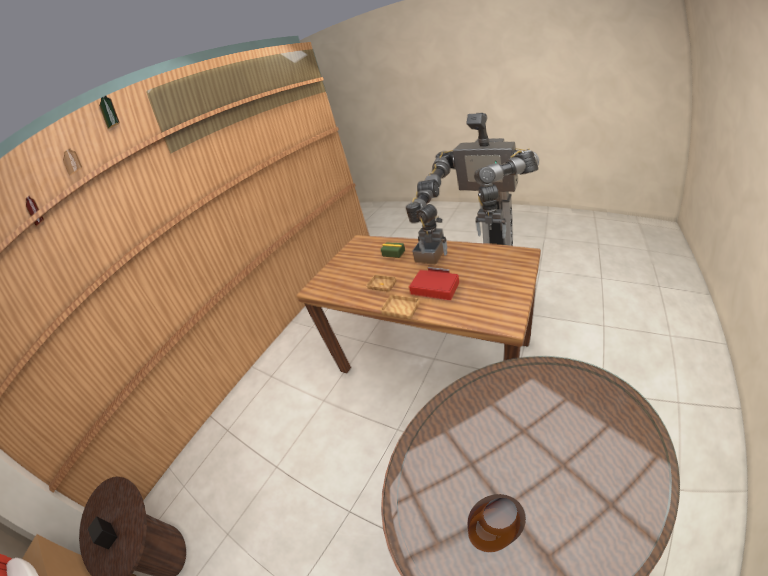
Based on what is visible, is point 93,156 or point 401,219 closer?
point 93,156

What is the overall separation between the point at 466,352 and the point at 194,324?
1995 millimetres

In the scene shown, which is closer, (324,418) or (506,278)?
(506,278)

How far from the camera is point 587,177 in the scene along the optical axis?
3.022 metres

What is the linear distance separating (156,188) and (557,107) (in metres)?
3.838

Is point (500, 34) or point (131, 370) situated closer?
point (131, 370)

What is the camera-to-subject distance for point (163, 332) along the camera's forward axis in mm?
1832

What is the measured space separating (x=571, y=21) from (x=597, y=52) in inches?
16.53

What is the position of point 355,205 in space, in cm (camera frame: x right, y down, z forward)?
(-33.4, -96.6, 358.2)

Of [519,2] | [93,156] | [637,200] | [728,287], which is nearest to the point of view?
[93,156]

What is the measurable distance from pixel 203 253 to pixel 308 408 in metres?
1.378

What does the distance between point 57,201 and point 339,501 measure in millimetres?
2391

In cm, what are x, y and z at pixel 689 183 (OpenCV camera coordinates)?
(341.0, -116.6, 217.6)

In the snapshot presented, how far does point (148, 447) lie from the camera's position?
5.536ft

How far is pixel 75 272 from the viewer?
123.7cm

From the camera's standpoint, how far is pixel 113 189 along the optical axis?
4.533 feet

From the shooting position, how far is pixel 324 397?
84.80 inches

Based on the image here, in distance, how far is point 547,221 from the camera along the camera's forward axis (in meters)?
3.264

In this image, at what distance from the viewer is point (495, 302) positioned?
4.593 ft

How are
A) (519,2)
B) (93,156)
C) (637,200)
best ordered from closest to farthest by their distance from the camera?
(93,156) → (519,2) → (637,200)

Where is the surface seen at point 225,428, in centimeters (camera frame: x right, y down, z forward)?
(-124.2, 110.1, 207.7)

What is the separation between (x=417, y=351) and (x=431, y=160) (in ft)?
9.041

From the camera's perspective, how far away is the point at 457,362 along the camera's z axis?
83.69 inches
